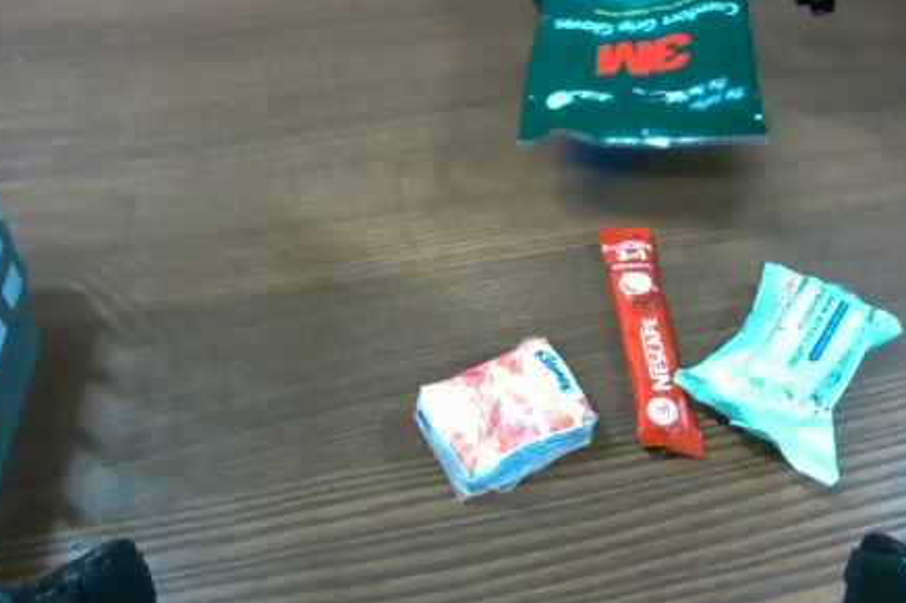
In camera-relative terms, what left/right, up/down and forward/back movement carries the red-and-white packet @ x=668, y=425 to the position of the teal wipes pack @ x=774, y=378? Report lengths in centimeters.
Right: 5.0 cm, up: 2.3 cm and back: 0.2 cm.
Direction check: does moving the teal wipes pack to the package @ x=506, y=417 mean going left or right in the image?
Left.
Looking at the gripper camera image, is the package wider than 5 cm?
Yep.
